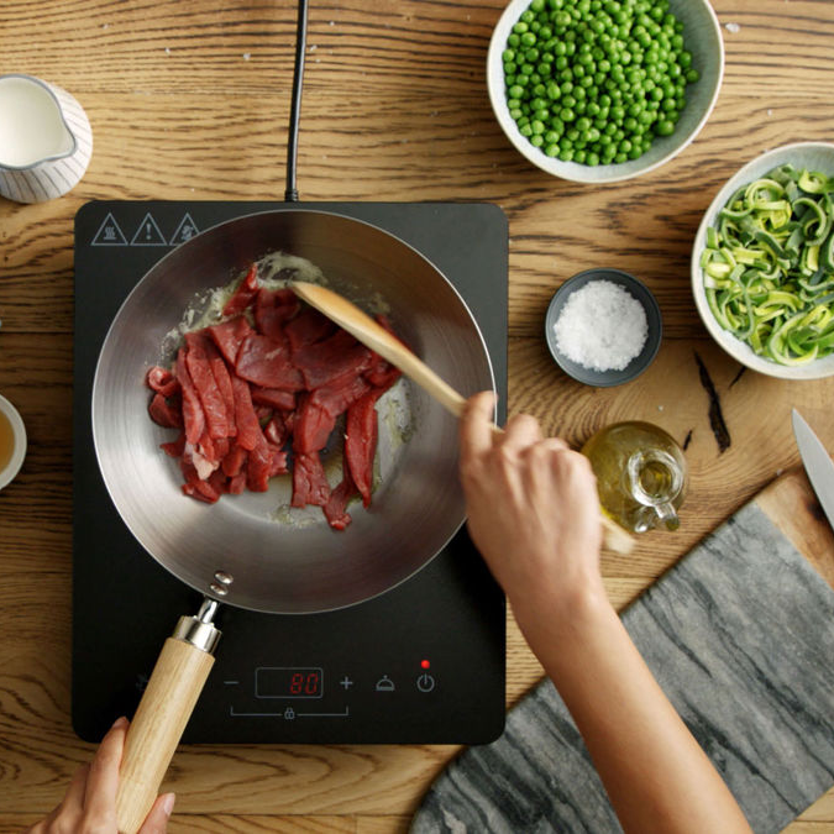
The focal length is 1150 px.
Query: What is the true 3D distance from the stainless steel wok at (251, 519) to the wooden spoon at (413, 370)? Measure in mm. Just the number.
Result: 160
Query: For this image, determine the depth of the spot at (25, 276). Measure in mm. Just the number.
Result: 795
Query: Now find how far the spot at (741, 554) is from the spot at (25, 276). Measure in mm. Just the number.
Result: 529
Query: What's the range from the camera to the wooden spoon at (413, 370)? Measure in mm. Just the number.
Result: 666
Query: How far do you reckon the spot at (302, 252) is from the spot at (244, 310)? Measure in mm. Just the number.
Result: 53
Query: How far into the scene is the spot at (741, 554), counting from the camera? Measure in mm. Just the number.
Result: 785
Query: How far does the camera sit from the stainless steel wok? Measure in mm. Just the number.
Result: 751
